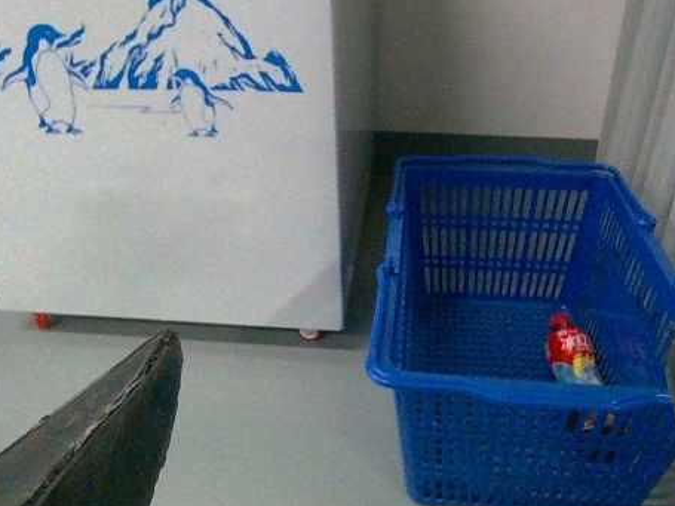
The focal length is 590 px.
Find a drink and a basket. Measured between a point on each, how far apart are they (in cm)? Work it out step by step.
Drink: at (571, 349), depth ≈ 77.3 cm
Basket: at (534, 451), depth ≈ 59.7 cm
Difference across the image ≈ 11.7 cm
Depth difference = 77.3 − 59.7 = 17.6 cm
Straight-line distance = √(difference across the image² + depth difference²) = √(11.7² + 17.6²) = 21.1 cm
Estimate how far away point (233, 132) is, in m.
0.691
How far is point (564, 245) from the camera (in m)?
0.901
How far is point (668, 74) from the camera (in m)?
0.861
